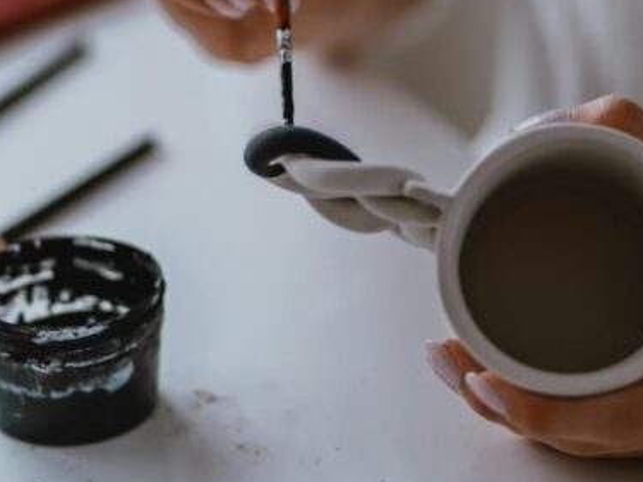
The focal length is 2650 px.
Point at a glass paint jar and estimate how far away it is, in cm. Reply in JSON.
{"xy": [67, 337], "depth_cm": 81.8}
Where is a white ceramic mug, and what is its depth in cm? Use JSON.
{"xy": [628, 177], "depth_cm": 77.9}
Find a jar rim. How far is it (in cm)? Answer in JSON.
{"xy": [86, 325], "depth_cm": 83.3}
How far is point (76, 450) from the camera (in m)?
0.83
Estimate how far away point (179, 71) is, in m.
1.07
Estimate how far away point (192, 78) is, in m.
1.06
